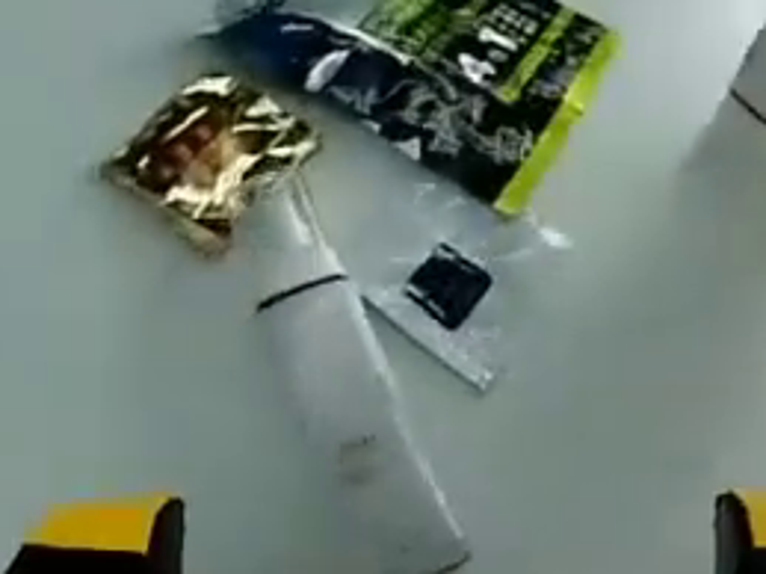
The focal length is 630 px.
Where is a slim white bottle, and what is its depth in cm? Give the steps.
Position in the image: (323, 338)
Edge pixels: (299, 409), (389, 370)
Span in pixels = √((389 - 299)² + (409 - 370)²) = 98 px
Actual span ≈ 2.6 cm
Distance from the camera = focal length · actual span / span in pixels = 630 · 2.6 / 98 = 16.7 cm
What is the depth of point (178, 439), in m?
0.169
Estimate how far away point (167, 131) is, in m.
0.221
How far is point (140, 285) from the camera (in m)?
0.191
